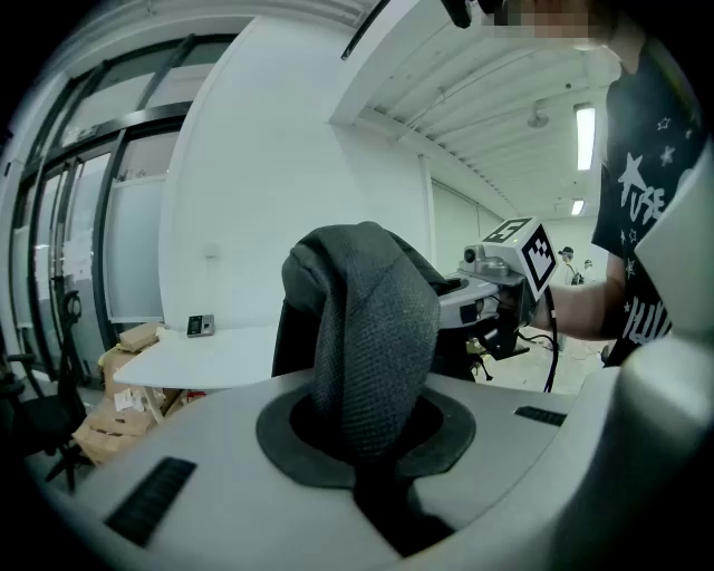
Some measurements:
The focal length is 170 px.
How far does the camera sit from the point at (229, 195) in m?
~0.897 meters
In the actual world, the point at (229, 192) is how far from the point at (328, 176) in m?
~0.754 meters
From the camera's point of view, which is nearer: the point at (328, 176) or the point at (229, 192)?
The point at (229, 192)
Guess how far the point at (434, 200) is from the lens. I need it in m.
~2.048 meters
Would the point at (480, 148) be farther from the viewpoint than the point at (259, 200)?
Yep
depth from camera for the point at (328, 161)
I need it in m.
~1.200 meters
